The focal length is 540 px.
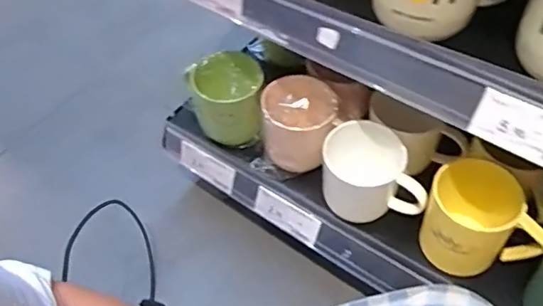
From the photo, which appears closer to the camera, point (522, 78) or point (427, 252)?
point (522, 78)

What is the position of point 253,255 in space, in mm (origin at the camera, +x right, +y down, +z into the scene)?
(-25, 139, 738)

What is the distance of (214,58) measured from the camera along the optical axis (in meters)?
0.65

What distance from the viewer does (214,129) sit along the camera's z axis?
2.162 ft

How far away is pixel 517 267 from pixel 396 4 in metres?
0.30

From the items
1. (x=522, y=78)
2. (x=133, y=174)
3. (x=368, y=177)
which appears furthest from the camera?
(x=133, y=174)

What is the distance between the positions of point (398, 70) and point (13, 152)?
713 mm

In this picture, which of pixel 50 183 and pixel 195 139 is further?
pixel 50 183

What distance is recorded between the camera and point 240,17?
538 mm

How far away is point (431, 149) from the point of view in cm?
60.2

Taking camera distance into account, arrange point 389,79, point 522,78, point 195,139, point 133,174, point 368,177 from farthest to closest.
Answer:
point 133,174, point 195,139, point 368,177, point 389,79, point 522,78

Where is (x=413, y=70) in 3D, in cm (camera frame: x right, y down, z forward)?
(11.9, -6.9, 45.4)

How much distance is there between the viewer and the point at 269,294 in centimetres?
69.0

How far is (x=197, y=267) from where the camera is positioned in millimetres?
740

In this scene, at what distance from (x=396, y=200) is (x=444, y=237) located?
83 mm

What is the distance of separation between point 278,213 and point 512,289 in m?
0.26

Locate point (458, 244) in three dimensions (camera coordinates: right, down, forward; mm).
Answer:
(178, 87, 515)

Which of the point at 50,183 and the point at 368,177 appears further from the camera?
the point at 50,183

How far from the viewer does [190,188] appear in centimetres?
82.5

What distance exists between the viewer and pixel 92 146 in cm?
91.2

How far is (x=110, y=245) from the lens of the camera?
30.21 inches

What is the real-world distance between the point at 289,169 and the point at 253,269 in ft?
0.54

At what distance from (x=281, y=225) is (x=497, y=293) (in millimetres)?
244
